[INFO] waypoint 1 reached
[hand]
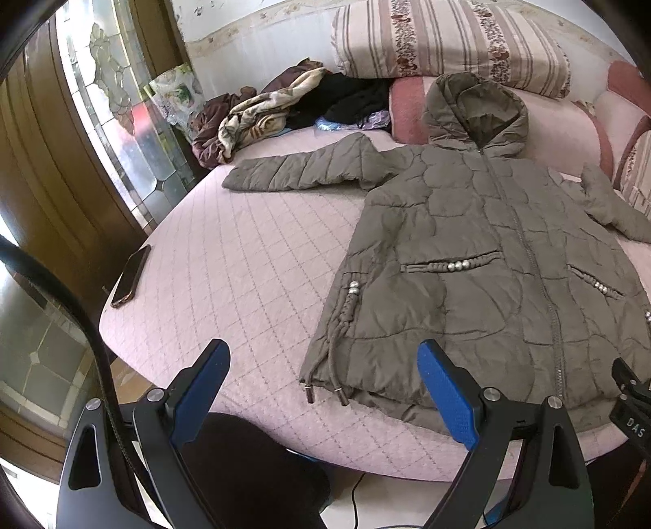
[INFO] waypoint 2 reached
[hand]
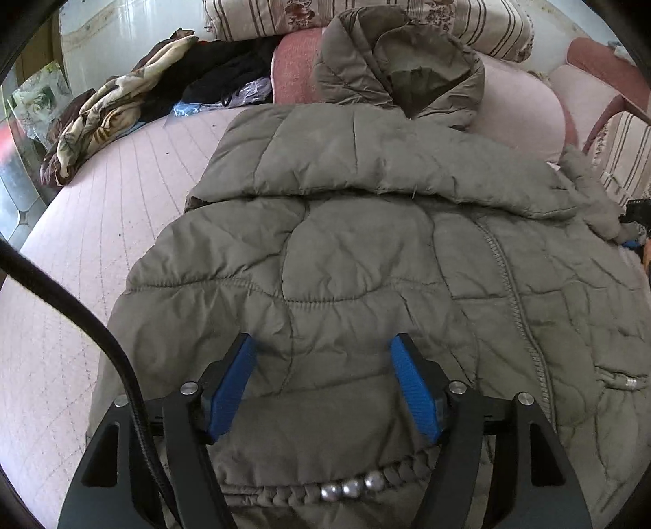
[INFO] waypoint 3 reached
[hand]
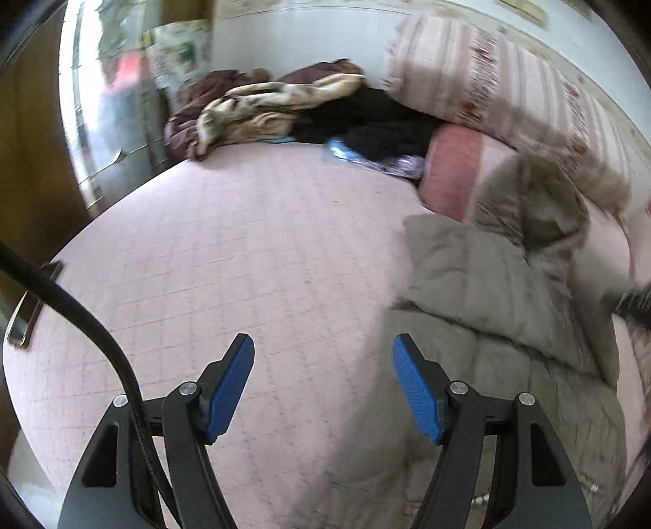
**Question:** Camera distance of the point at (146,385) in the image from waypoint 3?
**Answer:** 17.3 centimeters.

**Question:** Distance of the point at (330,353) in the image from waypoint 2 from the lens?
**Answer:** 10.8 centimeters.

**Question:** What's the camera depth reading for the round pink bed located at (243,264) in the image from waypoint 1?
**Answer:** 37.4 centimeters.

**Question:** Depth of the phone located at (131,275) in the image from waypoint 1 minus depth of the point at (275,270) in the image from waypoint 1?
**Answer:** 6.1 centimeters.

